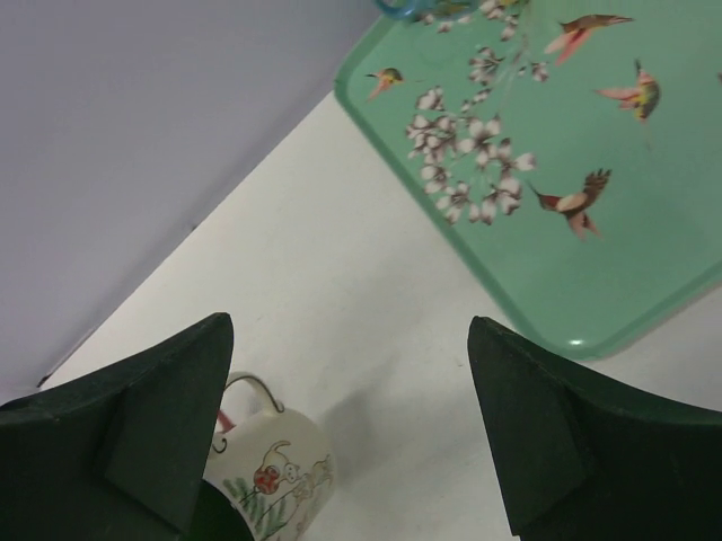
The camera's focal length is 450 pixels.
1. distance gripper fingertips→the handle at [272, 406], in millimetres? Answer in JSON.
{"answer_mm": 267}
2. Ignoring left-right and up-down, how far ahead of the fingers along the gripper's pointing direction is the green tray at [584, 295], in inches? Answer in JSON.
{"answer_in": 5.2}
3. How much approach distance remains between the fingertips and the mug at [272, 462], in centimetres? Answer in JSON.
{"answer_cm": 2.3}
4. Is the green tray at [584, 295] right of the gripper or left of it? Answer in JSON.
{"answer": "right"}
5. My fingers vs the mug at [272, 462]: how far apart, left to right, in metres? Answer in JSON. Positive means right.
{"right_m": -0.063}
